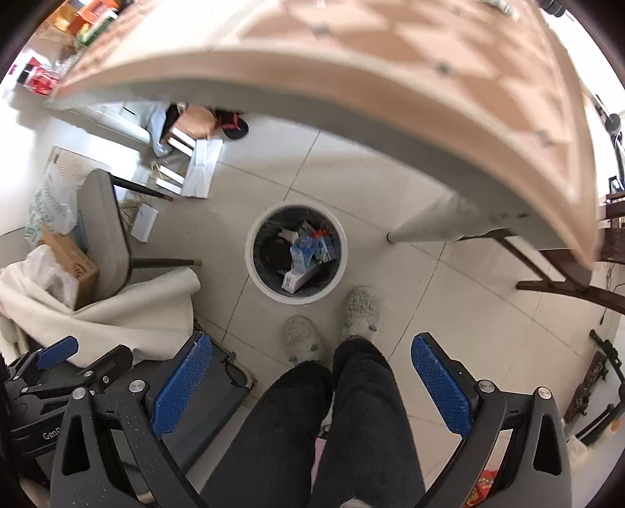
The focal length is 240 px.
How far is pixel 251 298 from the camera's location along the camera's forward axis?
0.871 metres

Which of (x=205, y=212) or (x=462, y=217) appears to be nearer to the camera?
(x=462, y=217)

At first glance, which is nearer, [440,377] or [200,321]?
[440,377]

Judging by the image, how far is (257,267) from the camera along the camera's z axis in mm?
612

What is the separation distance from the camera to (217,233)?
2.925ft

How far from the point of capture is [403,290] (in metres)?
0.794

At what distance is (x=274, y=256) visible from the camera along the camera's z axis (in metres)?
0.662

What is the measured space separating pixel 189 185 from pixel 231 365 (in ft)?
2.454

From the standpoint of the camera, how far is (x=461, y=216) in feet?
0.866

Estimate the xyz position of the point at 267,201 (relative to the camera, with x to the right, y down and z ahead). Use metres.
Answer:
(-0.158, -0.233, 0.863)

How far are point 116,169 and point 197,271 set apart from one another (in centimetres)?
61.4

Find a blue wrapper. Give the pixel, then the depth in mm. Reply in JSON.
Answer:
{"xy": [303, 251], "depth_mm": 615}

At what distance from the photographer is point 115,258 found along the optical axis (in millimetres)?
472

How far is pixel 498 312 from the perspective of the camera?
735 millimetres

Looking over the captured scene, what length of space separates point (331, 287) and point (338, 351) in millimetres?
231

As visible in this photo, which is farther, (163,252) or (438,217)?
(163,252)

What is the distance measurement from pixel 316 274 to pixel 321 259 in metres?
0.056

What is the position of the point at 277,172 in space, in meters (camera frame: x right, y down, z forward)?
(-0.126, -0.348, 0.859)
